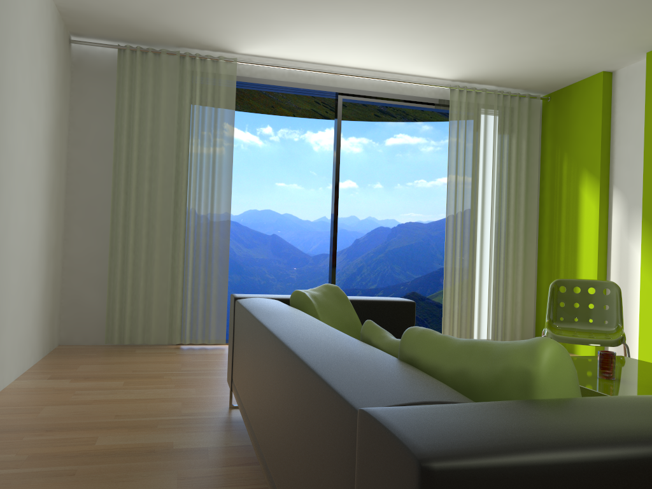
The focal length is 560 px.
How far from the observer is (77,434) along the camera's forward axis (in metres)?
2.57

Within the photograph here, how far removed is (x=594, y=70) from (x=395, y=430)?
5326 millimetres

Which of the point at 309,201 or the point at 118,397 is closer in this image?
the point at 118,397

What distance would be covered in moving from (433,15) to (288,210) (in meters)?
7.73

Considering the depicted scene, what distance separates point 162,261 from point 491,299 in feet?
10.6

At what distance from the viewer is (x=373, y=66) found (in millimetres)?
5285

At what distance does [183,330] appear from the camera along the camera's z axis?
498 cm

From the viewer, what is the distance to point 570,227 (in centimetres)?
552

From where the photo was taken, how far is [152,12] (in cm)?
426

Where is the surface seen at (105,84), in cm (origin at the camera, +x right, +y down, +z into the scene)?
(-193, -140, 494)

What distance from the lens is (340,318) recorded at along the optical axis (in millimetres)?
2815

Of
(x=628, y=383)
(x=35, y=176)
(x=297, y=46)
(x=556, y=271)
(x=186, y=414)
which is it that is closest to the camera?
(x=628, y=383)

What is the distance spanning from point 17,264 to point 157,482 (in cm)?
207

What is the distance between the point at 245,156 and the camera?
449 inches

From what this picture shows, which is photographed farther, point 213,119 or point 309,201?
point 309,201

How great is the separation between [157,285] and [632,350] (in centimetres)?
413

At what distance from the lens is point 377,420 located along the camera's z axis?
80cm

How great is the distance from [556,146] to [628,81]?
3.08 feet

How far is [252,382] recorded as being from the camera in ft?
6.99

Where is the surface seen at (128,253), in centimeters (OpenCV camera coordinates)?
(-169, 7, 483)

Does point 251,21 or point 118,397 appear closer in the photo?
point 118,397

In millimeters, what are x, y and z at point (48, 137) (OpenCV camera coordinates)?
(-2038, -782, 4140)

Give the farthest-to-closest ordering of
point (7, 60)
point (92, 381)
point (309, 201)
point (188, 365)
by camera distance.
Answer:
1. point (309, 201)
2. point (188, 365)
3. point (92, 381)
4. point (7, 60)
